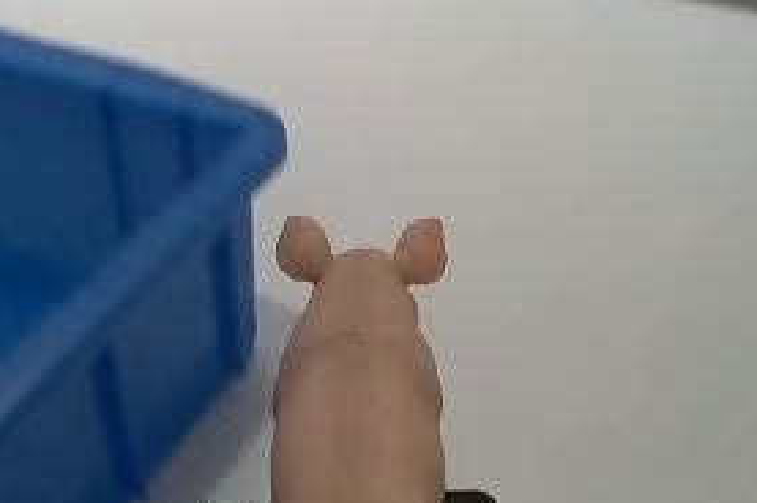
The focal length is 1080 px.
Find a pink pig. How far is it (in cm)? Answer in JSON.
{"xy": [353, 381], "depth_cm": 17.5}
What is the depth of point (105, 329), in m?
0.213
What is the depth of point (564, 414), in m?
0.285
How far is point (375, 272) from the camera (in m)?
0.200
